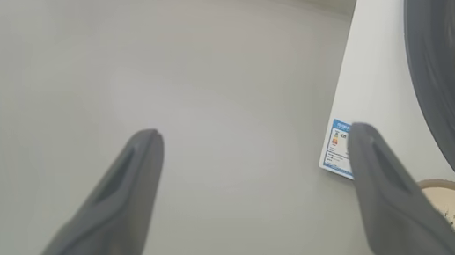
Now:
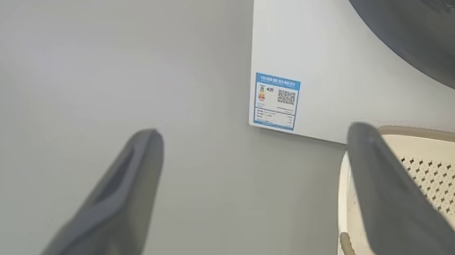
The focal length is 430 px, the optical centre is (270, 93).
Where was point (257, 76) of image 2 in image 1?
[334, 122]
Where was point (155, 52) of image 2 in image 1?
[245, 96]
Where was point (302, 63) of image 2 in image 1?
[376, 118]
